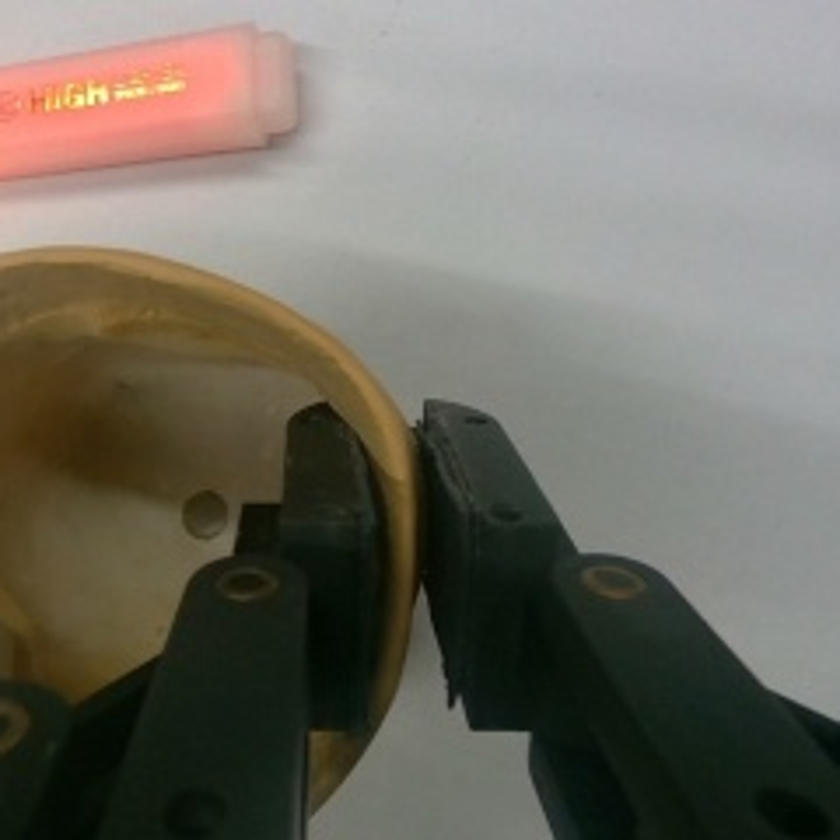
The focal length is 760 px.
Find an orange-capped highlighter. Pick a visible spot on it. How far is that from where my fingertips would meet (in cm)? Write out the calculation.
Where the fingertips would meet: pixel (380, 463), depth ≈ 11.2 cm
Orange-capped highlighter: pixel (190, 96), depth ≈ 15.5 cm
Ahead = object depth − fingertip depth = 15.5 − 11.2 = 4.3 cm
Right of the fingertips ≈ -3.5 cm
Down from the fingertips ≈ -7.2 cm
Total distance = √(ahead² + right² + down²) = √(4.3² + (-3.5)² + (-7.2)²) = 9.1 cm
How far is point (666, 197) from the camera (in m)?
0.149
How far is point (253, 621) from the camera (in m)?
0.067
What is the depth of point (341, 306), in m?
0.160
